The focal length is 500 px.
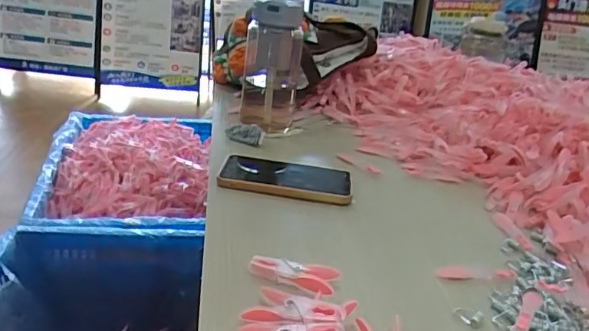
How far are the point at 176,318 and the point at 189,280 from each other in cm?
9.7

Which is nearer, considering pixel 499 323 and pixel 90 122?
pixel 499 323

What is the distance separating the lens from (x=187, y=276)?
1.078 metres

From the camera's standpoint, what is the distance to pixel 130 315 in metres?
1.093

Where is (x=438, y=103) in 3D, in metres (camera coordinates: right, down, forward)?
(0.243, -0.104, 0.851)

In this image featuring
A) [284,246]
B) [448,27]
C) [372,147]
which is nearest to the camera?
[284,246]

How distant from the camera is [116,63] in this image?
273.4 centimetres

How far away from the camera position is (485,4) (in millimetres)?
2649

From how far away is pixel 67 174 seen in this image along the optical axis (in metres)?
1.238

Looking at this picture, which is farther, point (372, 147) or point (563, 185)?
point (372, 147)

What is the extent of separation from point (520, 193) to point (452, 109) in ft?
0.666

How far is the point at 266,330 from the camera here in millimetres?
359

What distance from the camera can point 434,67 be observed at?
3.062ft

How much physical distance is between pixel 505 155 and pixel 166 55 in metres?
2.406

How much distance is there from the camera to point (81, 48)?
264.9cm

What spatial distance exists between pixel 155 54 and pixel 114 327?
6.467ft

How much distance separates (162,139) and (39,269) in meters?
0.507

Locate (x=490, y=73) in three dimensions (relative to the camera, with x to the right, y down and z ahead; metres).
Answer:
(0.348, -0.163, 0.894)

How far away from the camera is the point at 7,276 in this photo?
91.0cm

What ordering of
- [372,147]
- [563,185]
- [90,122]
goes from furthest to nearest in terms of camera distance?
[90,122]
[372,147]
[563,185]

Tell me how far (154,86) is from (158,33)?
0.943 ft

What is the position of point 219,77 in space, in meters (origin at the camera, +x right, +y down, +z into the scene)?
(-0.134, -0.158, 0.903)

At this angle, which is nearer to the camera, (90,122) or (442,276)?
(442,276)
